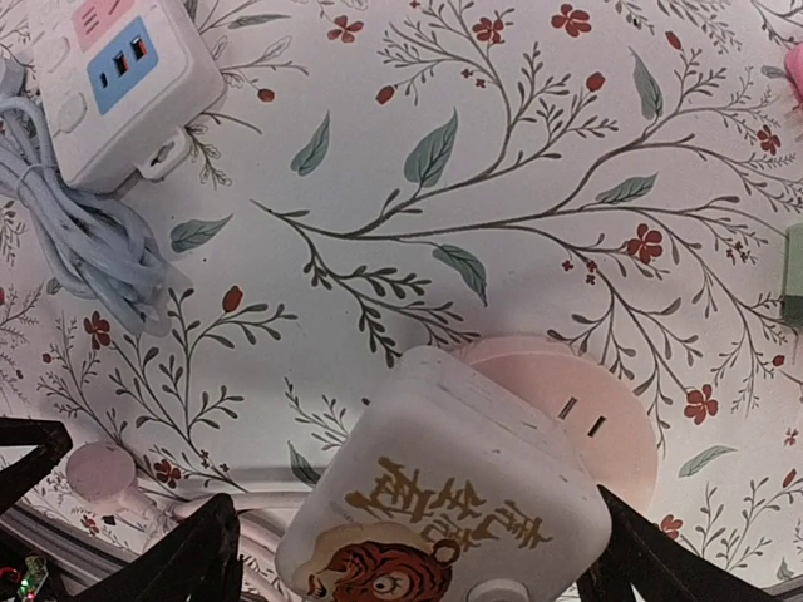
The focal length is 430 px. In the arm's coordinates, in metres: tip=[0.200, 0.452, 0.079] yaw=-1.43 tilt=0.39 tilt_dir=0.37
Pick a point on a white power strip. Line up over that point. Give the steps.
White power strip: pixel (127, 72)
Spot straight below the gripper: (408, 519)
Offset right in the picture ≈ -0.112 m
Offset up in the picture ≈ 0.143 m
Picture right, in the arm's axes = (cos(yaw), sin(yaw)) = (cos(-1.43), sin(-1.43)) = (0.140, -0.990)
Picture up, in the arm's axes = (-sin(yaw), cos(yaw)) = (0.990, 0.140)
Move = offset right · picture right + offset up · picture up = -0.112 · (0.140, -0.990) + 0.143 · (0.990, 0.140) = (0.126, 0.131) m
Target = tip + move = (0.200, 0.452) + (0.126, 0.131) = (0.326, 0.583) m
Distance to move = √(0.126² + 0.131²) = 0.182 m
Lined up already (within 0.02 m)? 0.182 ≥ 0.02, so no
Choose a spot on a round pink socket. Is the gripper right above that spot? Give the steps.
Round pink socket: pixel (604, 419)
Spot straight below the gripper: (408, 519)
Offset right in the picture ≈ 0.060 m
Offset up in the picture ≈ 0.011 m
Picture right, in the arm's axes = (cos(yaw), sin(yaw)) = (cos(-1.43), sin(-1.43)) = (0.140, -0.990)
Picture up, in the arm's axes = (-sin(yaw), cos(yaw)) = (0.990, 0.140)
Move = offset right · picture right + offset up · picture up = 0.060 · (0.140, -0.990) + 0.011 · (0.990, 0.140) = (0.019, -0.058) m
Target = tip + move = (0.200, 0.452) + (0.019, -0.058) = (0.219, 0.394) m
Distance to move = √(0.019² + (-0.058)²) = 0.061 m
Lined up (within 0.02 m)? 0.061 ≥ 0.02, so no
